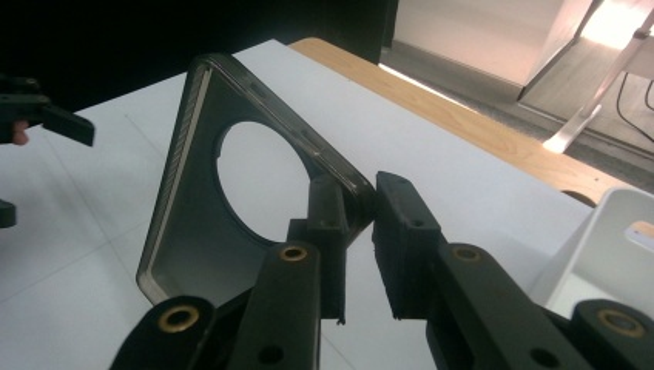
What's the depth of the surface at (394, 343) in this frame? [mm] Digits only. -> 265
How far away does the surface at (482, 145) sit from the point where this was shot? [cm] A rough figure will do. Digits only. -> 46
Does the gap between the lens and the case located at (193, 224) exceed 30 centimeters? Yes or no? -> No.
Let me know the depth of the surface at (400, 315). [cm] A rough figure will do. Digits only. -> 8
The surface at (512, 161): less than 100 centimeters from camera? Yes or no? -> Yes.
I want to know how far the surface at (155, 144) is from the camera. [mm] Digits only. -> 427
